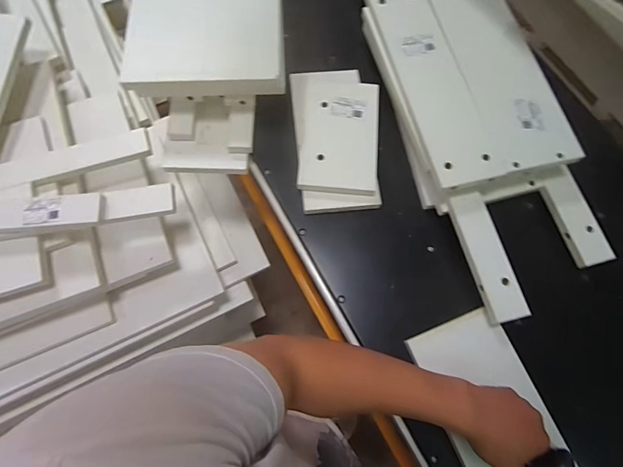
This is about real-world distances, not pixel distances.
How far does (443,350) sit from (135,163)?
676 millimetres

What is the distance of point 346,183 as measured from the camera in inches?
24.00

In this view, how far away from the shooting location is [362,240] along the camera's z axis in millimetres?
614

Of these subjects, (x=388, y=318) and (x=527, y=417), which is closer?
(x=527, y=417)

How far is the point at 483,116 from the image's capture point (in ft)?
1.94

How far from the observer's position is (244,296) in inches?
30.67

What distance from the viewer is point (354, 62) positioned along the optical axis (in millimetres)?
728

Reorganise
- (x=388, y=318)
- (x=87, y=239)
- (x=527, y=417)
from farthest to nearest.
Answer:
(x=87, y=239) > (x=388, y=318) > (x=527, y=417)

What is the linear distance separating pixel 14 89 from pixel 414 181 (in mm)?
744

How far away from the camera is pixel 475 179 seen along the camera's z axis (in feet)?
1.79

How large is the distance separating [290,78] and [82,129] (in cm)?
43.9

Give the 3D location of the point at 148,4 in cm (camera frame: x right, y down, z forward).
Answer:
(-25.8, -36.3, 59.3)

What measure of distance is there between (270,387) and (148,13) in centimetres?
59.4

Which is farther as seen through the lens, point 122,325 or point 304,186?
point 122,325

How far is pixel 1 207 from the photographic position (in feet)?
2.04

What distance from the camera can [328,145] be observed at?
2.005 ft

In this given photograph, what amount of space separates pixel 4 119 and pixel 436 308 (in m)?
0.82

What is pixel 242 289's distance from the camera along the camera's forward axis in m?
0.78

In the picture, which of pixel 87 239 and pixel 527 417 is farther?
pixel 87 239

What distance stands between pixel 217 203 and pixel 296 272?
0.24m

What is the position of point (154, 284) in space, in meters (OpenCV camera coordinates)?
(-0.303, 0.099, 0.722)

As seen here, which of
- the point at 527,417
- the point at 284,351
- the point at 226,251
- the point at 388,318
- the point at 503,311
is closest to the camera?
the point at 284,351

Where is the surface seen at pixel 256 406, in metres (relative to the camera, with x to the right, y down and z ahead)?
(-0.038, 0.119, 0.257)
